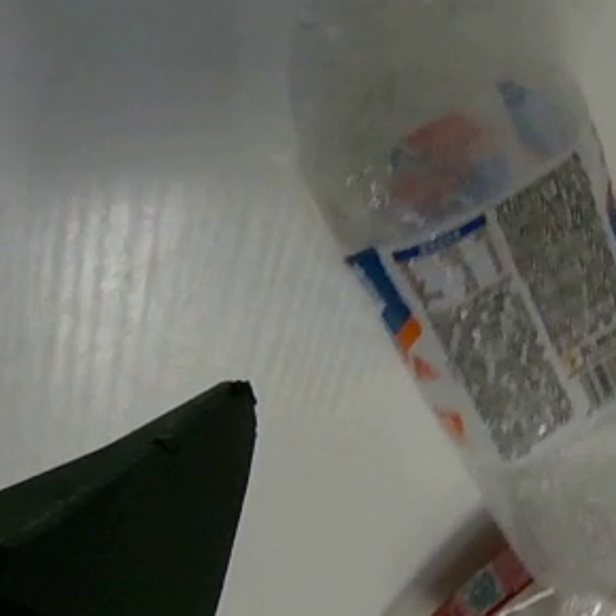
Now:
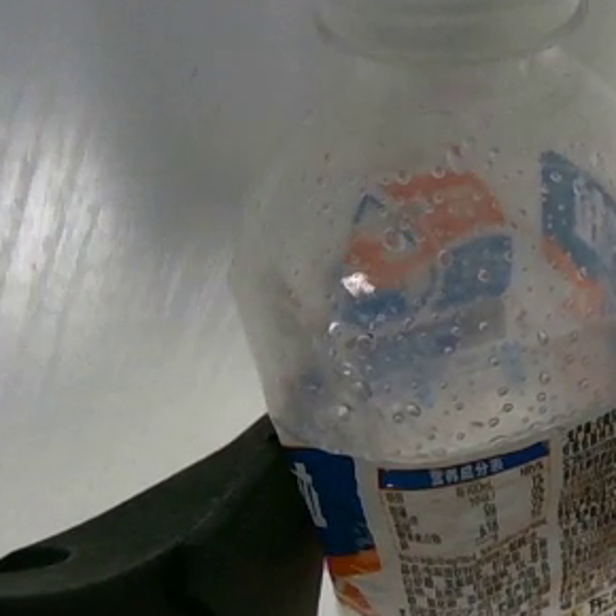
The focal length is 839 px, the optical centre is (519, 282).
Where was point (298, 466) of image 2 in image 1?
on the gripper
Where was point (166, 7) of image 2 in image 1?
out of view
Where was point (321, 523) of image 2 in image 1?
on the gripper
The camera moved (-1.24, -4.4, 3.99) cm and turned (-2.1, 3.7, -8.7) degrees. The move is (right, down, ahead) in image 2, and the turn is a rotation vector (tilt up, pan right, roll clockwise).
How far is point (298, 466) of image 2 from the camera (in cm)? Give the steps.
In image 1: it moves with the camera, so can't triangulate
Depth by eye ~ 10.8 cm
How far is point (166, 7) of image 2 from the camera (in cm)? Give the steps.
In image 1: out of view, so can't triangulate
Depth by eye ~ 14.3 cm
